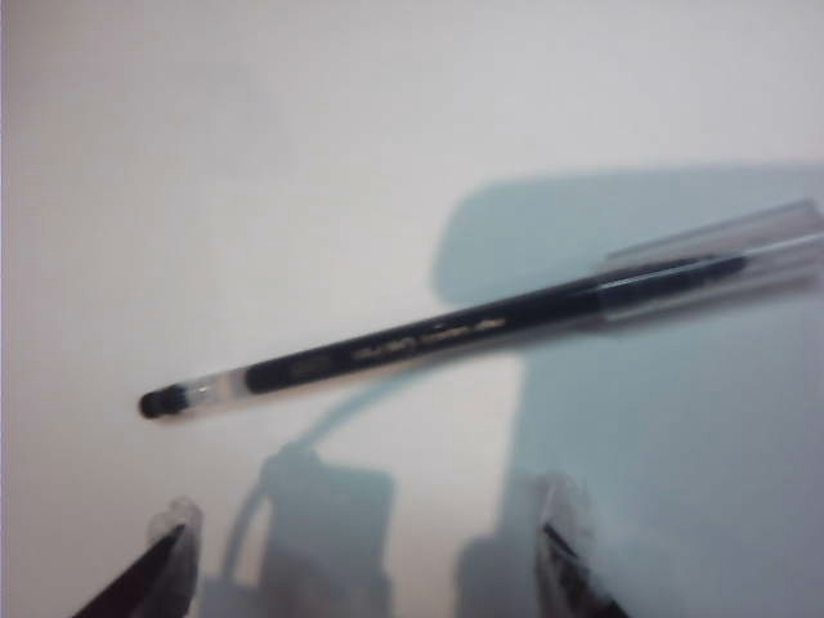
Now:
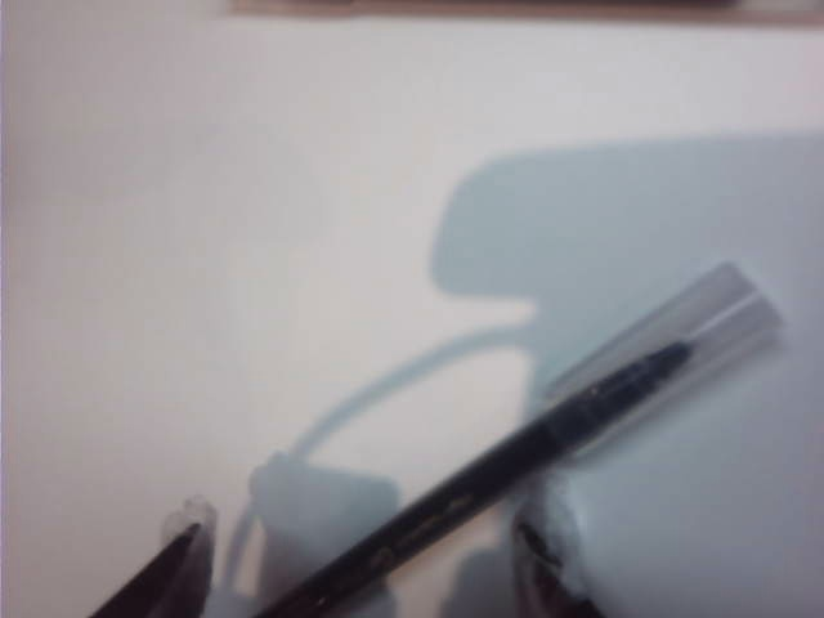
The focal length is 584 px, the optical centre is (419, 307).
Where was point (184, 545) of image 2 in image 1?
on the gripper
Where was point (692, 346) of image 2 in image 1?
moved
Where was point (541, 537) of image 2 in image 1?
on the gripper
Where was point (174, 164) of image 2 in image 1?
out of view
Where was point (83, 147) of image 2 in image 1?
out of view
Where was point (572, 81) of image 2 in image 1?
out of view
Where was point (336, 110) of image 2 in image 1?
out of view
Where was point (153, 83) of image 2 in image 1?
out of view
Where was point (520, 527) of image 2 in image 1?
on the gripper
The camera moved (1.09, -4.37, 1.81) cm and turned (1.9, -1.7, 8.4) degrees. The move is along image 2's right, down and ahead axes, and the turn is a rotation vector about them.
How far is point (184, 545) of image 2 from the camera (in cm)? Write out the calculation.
Same point in image 1: it moves with the camera, so can't triangulate
Depth ≈ 8.6 cm
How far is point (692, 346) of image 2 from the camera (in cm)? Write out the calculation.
Same point in image 1: it moved, so can't triangulate
Depth ≈ 9.5 cm
